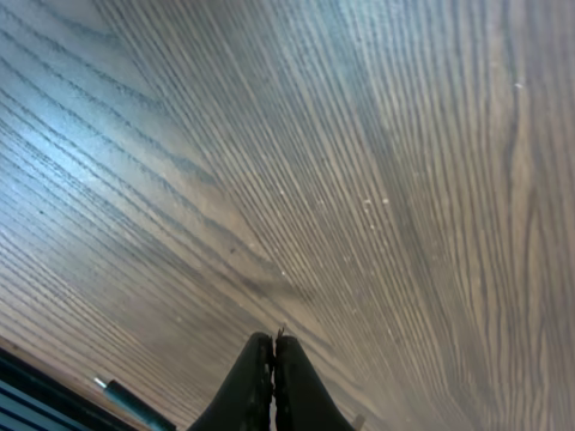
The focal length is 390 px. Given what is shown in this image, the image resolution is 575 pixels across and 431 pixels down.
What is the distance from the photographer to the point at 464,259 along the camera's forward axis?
26.6 cm

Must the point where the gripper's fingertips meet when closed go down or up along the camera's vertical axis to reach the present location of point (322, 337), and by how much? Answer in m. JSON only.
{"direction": "down", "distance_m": 0.060}

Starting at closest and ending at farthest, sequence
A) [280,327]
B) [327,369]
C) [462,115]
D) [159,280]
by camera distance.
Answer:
[462,115]
[159,280]
[280,327]
[327,369]

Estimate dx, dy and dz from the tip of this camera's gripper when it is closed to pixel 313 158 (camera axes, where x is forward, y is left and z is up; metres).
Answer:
(0.112, -0.016, 0.064)

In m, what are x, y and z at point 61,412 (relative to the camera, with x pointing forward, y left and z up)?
(0.297, 0.176, -0.154)

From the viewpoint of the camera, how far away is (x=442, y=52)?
0.596 feet

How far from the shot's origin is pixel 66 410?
0.987ft

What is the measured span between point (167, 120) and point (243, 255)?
96 mm

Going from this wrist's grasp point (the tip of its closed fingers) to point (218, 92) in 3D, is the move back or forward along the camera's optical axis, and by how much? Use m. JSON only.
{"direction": "forward", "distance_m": 0.086}

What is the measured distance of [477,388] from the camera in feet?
1.23

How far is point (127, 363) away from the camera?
0.29 metres

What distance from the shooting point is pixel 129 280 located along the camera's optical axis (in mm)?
245

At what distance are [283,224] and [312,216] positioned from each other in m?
0.02

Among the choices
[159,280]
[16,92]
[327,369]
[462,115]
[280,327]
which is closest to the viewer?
[16,92]

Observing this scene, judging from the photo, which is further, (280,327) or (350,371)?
(350,371)

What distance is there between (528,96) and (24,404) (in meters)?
0.39

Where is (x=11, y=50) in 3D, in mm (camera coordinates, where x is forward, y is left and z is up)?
(160, 117, 70)

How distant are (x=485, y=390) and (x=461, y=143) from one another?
0.945ft

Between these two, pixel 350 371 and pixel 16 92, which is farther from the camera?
pixel 350 371

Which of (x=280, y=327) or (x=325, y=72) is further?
(x=280, y=327)

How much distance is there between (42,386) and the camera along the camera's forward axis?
288 millimetres

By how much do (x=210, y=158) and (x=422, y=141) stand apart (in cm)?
11.2

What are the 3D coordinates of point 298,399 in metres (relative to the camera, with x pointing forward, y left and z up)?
(0.063, -0.002, -0.030)

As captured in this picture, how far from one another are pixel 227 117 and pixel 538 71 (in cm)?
15.4

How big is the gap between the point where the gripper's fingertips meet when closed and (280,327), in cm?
19.9

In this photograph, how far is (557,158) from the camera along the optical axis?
225 millimetres

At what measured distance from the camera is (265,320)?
0.28 metres
